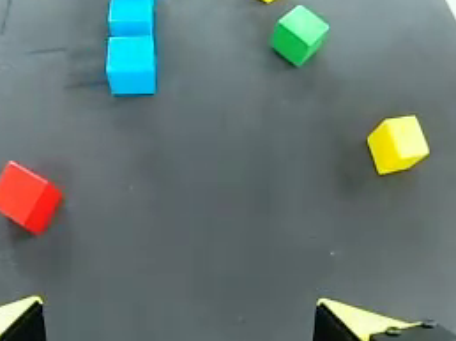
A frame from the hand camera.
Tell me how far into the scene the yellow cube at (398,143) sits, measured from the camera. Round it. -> 22 cm from the camera.
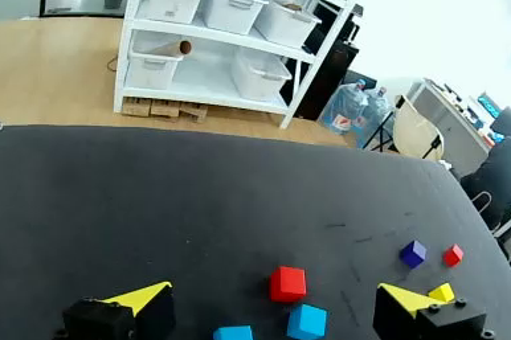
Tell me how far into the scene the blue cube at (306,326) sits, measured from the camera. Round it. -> 25 cm from the camera.
